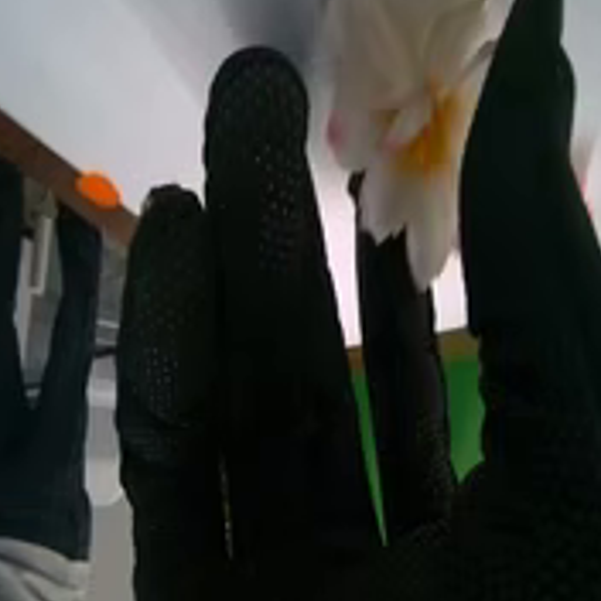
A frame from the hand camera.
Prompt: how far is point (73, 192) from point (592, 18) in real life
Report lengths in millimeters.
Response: 201

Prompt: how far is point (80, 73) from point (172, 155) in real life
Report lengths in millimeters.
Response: 36

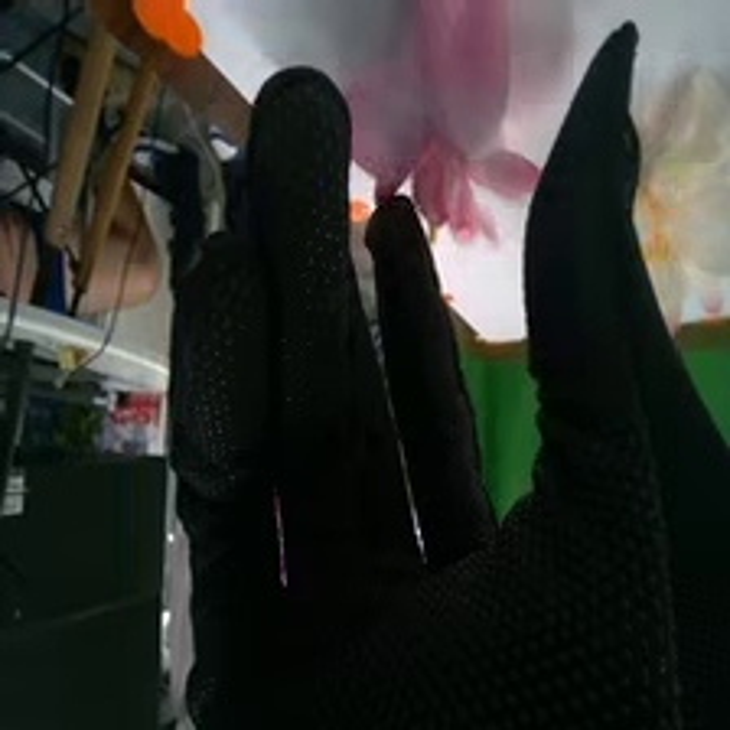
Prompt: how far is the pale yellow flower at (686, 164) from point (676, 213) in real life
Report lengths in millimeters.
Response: 16

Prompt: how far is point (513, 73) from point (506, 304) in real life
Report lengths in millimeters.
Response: 167

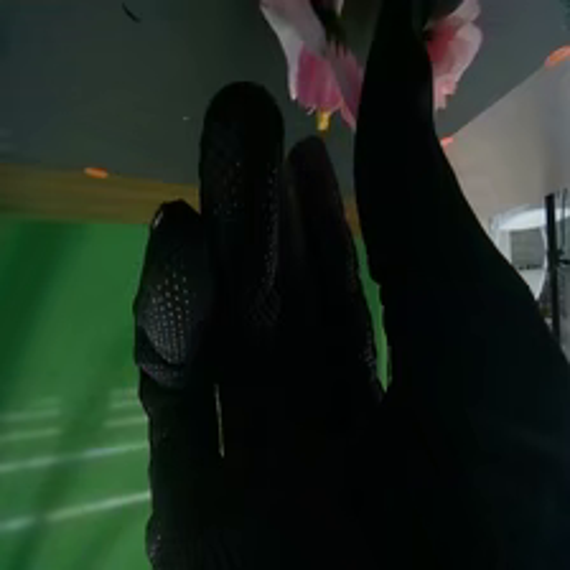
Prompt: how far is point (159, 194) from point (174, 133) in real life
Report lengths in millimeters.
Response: 105

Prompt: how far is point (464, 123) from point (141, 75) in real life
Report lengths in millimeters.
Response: 240

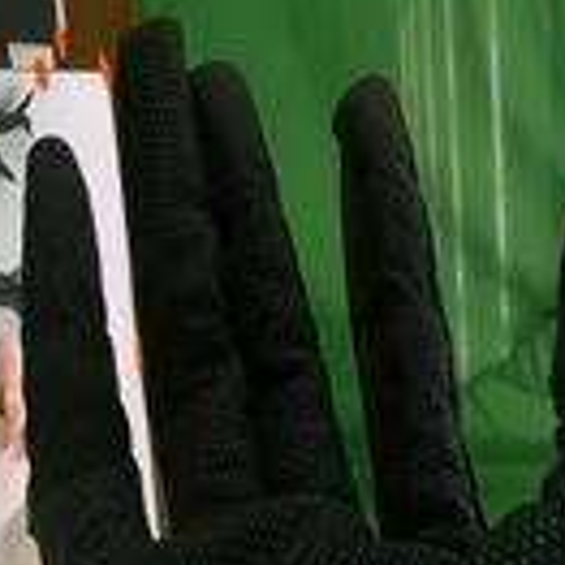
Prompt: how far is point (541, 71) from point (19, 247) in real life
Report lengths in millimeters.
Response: 557

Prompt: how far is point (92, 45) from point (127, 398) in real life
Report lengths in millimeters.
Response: 162

